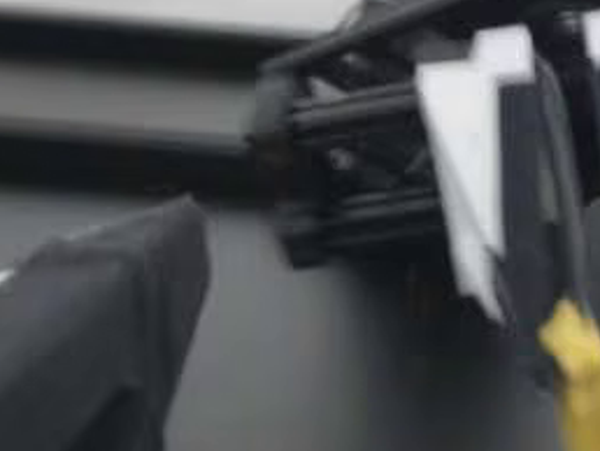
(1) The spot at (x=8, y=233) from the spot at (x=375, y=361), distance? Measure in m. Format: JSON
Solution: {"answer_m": 0.189}
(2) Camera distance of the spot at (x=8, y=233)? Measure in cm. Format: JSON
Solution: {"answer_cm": 68.3}
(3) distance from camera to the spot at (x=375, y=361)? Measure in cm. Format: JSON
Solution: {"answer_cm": 59.9}
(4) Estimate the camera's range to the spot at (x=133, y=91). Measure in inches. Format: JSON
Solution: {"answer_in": 32.9}
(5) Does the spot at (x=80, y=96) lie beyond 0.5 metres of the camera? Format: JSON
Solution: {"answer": true}
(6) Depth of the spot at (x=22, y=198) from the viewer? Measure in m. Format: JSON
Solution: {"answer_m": 0.713}
